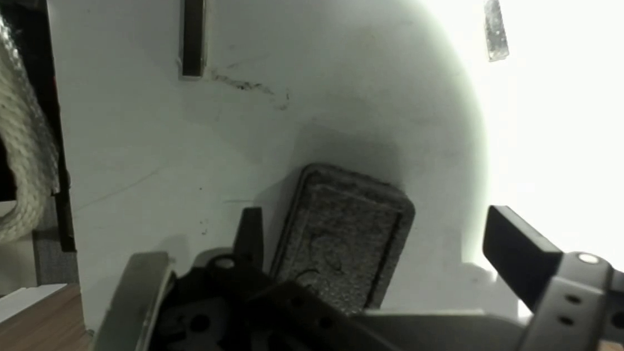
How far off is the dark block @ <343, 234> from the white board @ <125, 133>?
0.124 m
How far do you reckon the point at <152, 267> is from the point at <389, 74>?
0.143 m
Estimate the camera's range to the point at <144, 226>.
0.214 m
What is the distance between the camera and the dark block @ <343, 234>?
0.193 m
